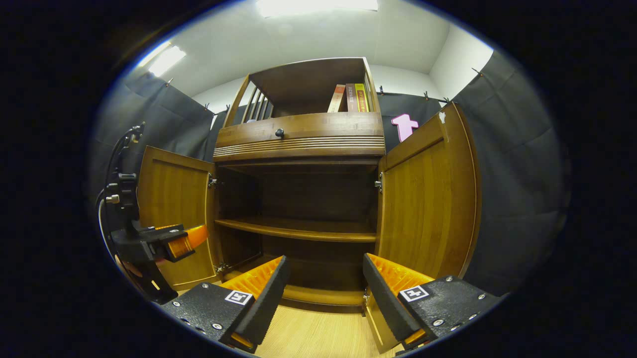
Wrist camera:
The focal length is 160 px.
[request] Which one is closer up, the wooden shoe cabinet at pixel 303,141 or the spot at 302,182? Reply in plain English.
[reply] Looking at the wooden shoe cabinet at pixel 303,141 and the spot at 302,182, the camera sits closer to the wooden shoe cabinet at pixel 303,141.
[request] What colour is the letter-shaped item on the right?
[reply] It is pink.
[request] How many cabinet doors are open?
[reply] Two doors.
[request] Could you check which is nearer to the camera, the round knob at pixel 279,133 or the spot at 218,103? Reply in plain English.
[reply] Of the spot at 218,103 and the round knob at pixel 279,133, the one nearer the lens is the round knob at pixel 279,133.
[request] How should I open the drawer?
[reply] Grip the knob on its front and pull it gently straight out.
